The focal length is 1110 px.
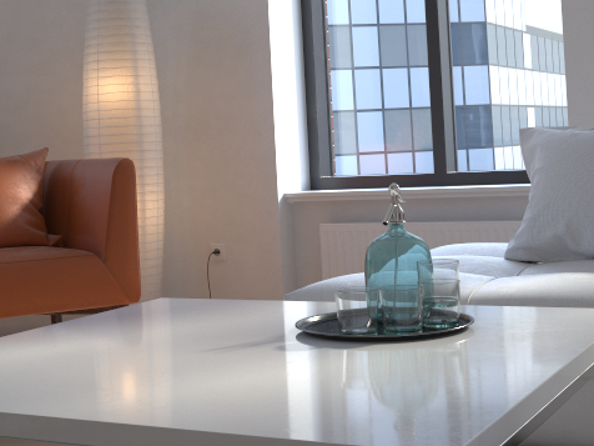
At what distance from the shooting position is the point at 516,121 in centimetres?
499

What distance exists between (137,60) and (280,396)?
11.1 feet

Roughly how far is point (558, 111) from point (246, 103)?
1.38 meters

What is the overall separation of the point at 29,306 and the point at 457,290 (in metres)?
2.20

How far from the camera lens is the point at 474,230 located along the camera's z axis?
4.67 metres

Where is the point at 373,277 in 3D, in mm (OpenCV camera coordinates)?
(144, 102, 2128)

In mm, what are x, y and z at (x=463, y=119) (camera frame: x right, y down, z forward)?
(758, -475, 5090)

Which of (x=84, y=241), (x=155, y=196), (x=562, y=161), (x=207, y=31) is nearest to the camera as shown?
(x=562, y=161)

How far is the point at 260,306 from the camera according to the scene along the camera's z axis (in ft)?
8.06

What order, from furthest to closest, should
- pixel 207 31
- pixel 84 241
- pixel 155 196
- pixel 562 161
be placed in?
pixel 207 31 > pixel 155 196 > pixel 84 241 > pixel 562 161

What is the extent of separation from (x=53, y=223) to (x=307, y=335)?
8.54 ft

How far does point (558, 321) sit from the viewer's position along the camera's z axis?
2.09 meters

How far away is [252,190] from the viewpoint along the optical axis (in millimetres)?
5072

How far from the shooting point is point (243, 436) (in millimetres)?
1343

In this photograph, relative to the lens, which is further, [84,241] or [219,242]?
[219,242]

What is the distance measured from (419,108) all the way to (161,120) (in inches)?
48.2

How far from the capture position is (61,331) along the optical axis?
221 cm

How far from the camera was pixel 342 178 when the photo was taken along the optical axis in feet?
17.2

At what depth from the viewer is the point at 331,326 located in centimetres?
212

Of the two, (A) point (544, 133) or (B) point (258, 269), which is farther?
(B) point (258, 269)

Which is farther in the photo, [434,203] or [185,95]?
[185,95]

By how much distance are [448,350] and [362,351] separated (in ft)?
0.46

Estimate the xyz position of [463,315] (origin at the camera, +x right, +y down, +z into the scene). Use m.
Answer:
(0.31, 0.17, 2.14)
